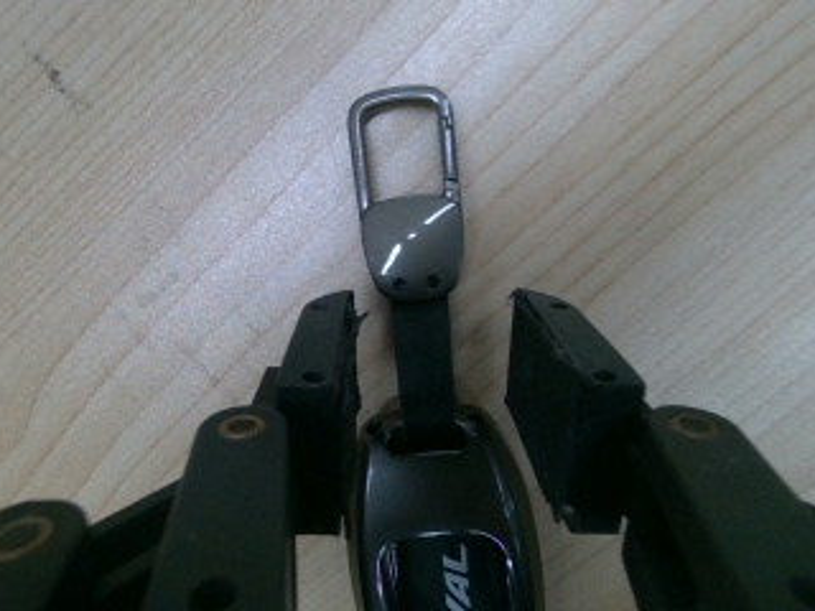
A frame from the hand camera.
From the image, the width of the metal clip is estimated at 21 mm.
